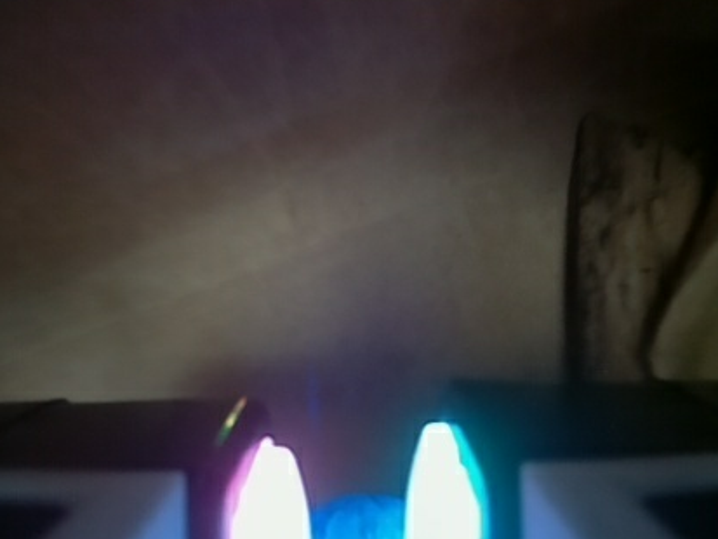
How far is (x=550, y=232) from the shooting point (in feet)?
0.345

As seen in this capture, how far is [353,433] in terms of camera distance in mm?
106

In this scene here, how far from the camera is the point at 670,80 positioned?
10.0 cm

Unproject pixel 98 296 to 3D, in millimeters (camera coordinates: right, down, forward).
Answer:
(-47, 5, 102)

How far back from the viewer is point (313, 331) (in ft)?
0.345

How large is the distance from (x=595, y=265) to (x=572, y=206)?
0.039 feet

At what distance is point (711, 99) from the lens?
0.099 metres

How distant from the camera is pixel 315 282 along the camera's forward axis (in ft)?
0.343

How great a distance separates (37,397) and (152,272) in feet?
0.107

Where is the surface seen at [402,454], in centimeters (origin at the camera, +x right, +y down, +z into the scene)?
(0.8, 3.4, 10.7)

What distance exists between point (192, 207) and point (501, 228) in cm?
5.6

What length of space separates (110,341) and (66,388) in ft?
0.041

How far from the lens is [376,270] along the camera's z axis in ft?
0.344

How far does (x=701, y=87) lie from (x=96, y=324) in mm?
117

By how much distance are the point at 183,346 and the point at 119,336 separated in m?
0.012

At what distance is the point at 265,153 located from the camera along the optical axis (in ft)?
0.322

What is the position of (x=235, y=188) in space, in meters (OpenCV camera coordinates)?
(-0.022, -0.014, 0.100)

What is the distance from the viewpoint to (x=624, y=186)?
0.097 meters
